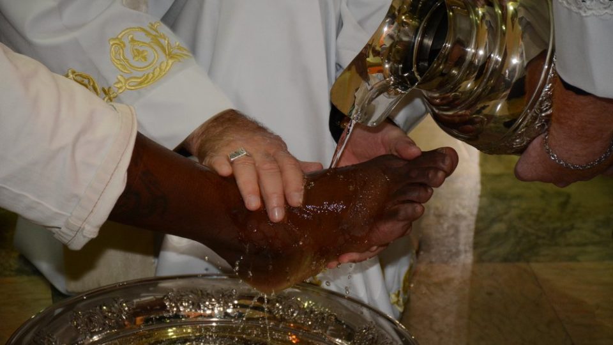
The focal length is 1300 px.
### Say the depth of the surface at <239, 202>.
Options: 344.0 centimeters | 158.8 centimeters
158.8 centimeters

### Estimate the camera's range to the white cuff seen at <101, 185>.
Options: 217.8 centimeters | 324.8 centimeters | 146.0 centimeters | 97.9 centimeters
146.0 centimeters

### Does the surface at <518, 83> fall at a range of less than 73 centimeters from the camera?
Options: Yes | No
No

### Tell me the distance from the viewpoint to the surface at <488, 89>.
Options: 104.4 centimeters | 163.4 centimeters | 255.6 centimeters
163.4 centimeters

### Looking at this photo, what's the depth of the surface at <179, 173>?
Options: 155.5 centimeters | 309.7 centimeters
155.5 centimeters

